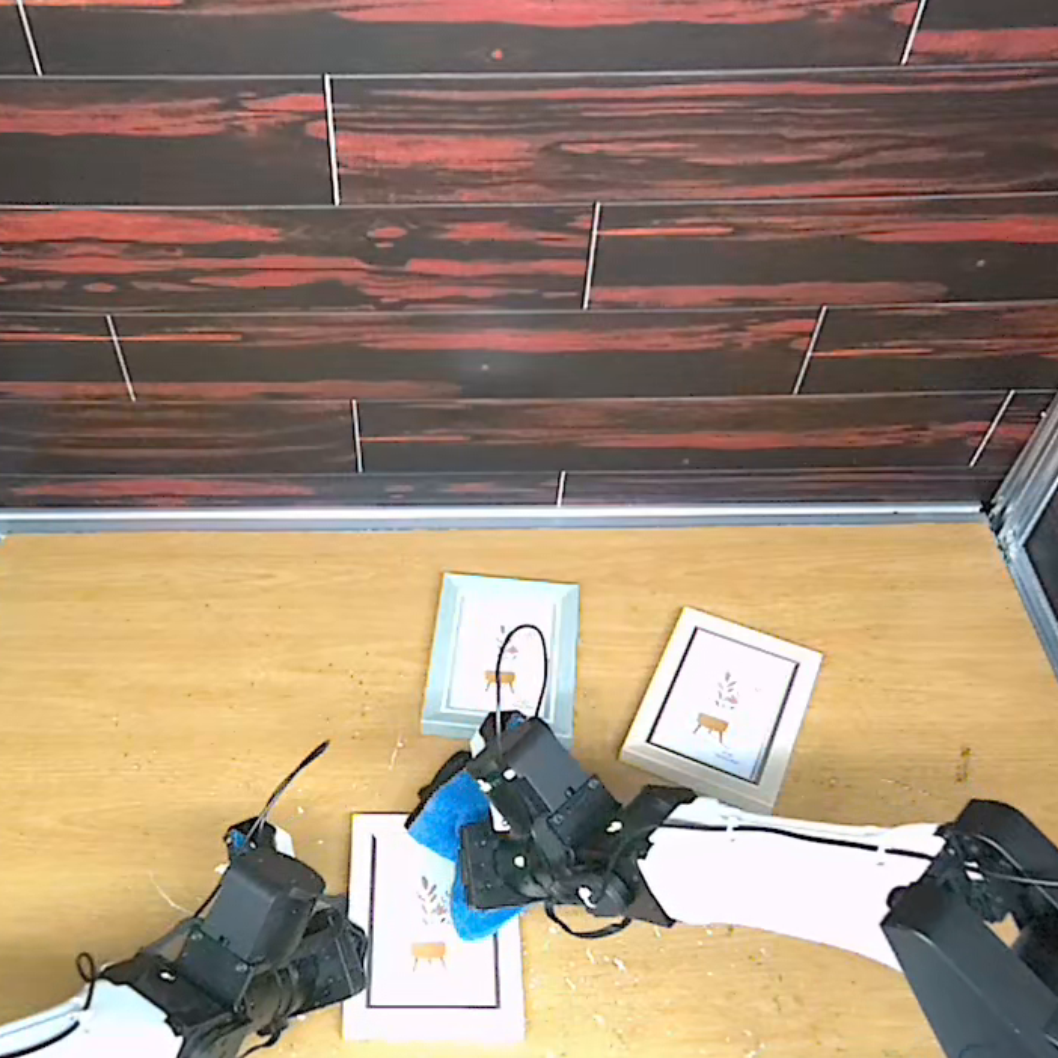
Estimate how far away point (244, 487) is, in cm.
123.6
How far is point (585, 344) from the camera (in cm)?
107.5
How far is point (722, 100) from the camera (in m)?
0.889
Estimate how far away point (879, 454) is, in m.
1.203
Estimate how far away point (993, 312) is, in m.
1.057
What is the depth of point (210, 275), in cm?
101.6
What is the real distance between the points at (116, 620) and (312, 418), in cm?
29.4
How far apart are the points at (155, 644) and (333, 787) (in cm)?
26.0
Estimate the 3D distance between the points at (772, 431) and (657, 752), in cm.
39.0
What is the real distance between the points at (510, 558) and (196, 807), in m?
0.430
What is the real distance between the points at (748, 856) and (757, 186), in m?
0.616
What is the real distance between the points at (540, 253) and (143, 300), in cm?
37.1
